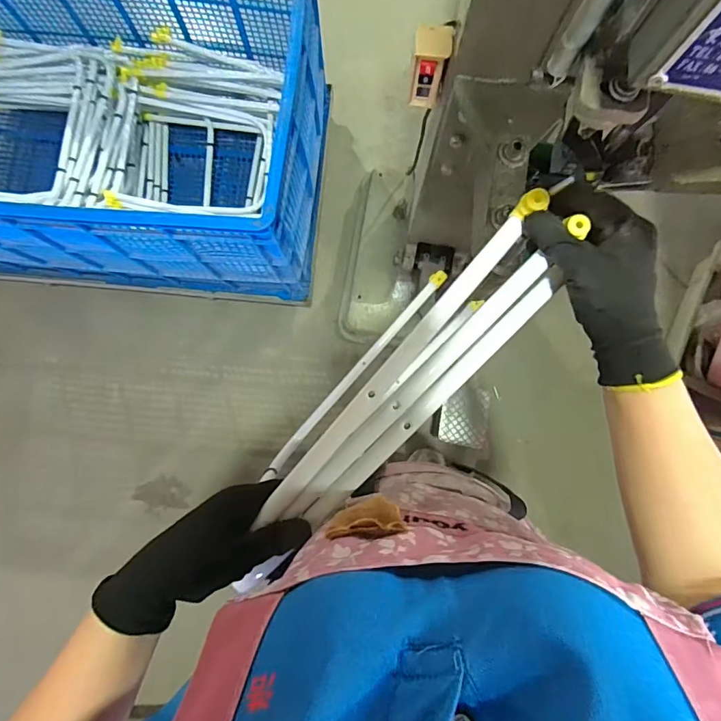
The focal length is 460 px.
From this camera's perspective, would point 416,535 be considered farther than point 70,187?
No

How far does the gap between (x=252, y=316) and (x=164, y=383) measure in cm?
32.6

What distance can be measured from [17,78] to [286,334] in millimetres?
1059

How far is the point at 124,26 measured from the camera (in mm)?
1199

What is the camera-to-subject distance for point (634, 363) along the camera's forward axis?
322mm

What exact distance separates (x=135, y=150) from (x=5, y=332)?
0.687 m

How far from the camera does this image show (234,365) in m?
1.394

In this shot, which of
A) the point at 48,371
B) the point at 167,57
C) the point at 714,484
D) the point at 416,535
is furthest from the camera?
the point at 48,371

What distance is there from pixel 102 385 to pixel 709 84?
1482 mm

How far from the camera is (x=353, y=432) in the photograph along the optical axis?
1.195 ft

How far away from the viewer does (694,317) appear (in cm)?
135.5

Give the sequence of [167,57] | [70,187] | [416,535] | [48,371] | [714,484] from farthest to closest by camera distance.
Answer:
1. [48,371]
2. [167,57]
3. [70,187]
4. [714,484]
5. [416,535]

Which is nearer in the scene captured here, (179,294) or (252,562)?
(252,562)

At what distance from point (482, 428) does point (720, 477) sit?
0.911 metres

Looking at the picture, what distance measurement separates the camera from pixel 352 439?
0.367 metres

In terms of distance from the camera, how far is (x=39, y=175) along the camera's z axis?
4.736ft

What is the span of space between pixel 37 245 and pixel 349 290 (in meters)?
0.764

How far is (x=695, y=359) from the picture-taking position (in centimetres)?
137.5

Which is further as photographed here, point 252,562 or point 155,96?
point 155,96

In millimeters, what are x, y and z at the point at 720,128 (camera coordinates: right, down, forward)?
(182, -118, 219)

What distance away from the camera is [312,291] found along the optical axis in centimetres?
140.7

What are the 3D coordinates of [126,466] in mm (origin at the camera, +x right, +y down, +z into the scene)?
(-681, 306, 1373)

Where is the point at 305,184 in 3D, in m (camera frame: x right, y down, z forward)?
(-0.130, -0.419, 1.065)
